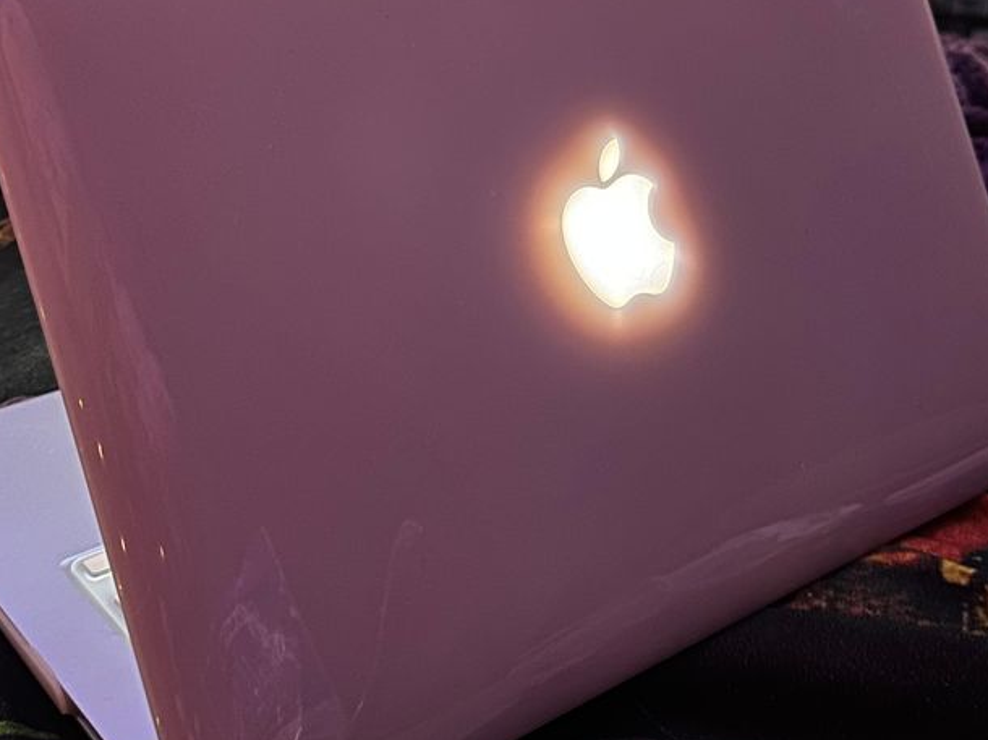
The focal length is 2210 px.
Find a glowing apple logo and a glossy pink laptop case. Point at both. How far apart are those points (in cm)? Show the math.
Glowing apple logo: at (617, 235), depth ≈ 72.0 cm
Glossy pink laptop case: at (447, 297), depth ≈ 69.8 cm
Gap in the image plane ≈ 5.8 cm
Depth gap = 72.0 - 69.8 = 2.2 cm
Total distance = sqrt(gap in the image plane^2 + depth gap^2) = sqrt(5.8^2 + 2.2^2) = 6.2 cm
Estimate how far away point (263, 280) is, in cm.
68.3
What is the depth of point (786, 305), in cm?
73.7
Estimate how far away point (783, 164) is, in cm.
74.6
